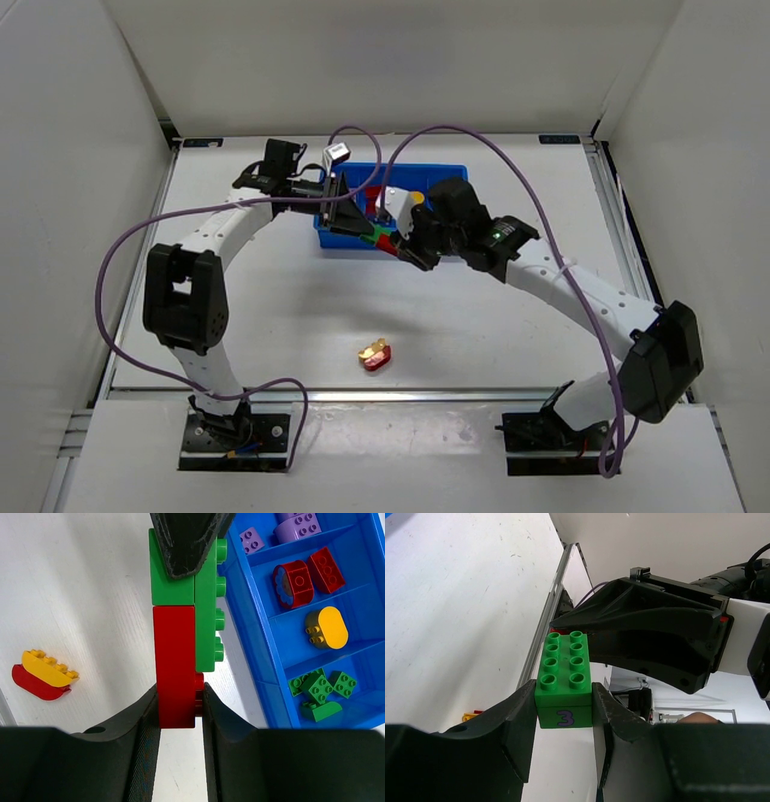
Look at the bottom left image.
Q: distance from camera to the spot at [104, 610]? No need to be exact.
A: 32 cm
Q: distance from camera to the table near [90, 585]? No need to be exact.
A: 31 cm
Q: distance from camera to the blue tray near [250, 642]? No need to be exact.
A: 33 cm
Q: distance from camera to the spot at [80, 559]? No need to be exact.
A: 31 cm
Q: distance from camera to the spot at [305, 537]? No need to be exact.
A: 30 cm
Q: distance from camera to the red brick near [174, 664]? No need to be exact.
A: 11 cm
